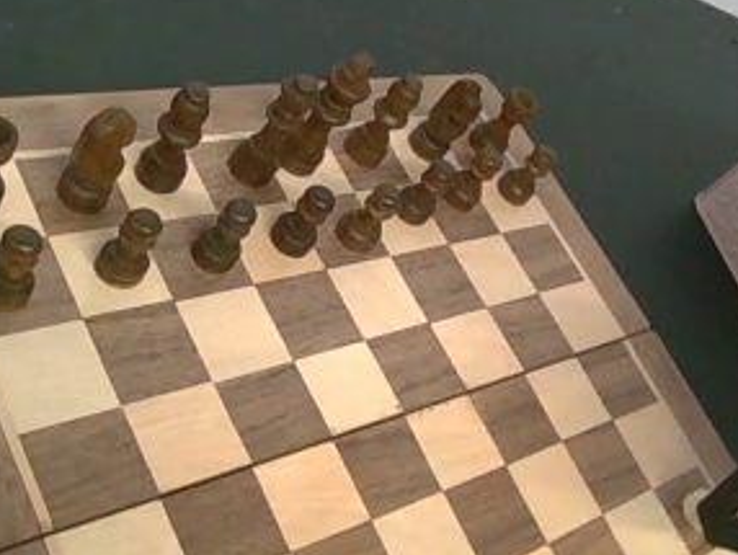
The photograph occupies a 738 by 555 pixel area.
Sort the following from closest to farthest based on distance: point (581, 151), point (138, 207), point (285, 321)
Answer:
1. point (138, 207)
2. point (285, 321)
3. point (581, 151)

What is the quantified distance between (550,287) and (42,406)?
0.213 metres

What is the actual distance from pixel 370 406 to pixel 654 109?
0.336 metres

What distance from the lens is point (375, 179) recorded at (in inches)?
15.69

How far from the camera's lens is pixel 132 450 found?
285 mm

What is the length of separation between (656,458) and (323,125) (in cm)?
18.0

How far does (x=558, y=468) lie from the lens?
36.1cm

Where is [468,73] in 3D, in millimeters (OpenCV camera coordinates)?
(51, -104, 514)

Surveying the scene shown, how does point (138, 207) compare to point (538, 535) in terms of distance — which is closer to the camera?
point (138, 207)

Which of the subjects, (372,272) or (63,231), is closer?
(63,231)

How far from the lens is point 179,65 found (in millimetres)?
415

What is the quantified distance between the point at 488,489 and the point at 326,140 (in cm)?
13.7

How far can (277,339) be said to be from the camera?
33.1cm

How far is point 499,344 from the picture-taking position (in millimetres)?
381

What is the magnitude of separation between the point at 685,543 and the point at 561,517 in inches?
2.27

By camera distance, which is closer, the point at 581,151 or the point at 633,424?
the point at 633,424

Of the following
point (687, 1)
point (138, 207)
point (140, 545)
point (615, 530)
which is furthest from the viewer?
point (687, 1)

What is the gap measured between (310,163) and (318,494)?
0.421ft

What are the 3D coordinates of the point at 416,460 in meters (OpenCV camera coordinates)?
(0.016, 0.060, 0.332)

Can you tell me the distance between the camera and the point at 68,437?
0.278 metres

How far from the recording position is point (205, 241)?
1.077 ft

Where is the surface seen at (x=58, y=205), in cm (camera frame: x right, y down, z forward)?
(-9.7, -2.3, 31.8)

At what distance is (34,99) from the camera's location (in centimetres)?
33.5
